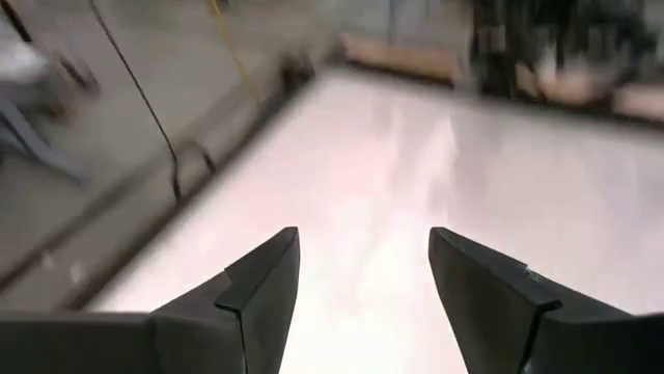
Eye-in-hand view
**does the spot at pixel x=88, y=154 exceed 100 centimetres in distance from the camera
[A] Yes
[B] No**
A

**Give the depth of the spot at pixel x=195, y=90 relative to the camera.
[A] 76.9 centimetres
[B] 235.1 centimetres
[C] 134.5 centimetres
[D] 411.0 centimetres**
B

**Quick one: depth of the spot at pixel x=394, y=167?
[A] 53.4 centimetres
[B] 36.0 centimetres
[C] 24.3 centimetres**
A

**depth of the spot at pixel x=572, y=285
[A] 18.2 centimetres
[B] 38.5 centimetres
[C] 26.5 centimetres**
B

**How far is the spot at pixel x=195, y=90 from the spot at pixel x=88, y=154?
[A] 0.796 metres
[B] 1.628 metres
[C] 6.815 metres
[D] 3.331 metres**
A

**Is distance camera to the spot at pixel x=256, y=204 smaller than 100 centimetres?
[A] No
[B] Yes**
B

